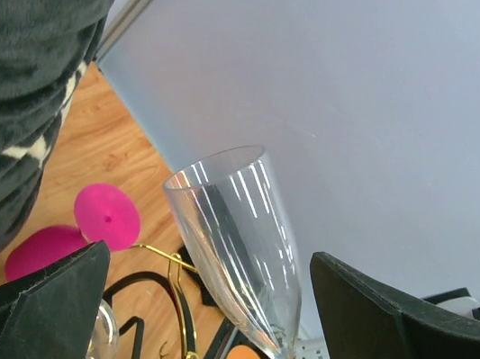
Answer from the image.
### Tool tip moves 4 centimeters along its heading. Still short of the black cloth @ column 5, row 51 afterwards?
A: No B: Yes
B

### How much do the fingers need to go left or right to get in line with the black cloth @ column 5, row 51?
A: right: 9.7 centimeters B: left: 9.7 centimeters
B

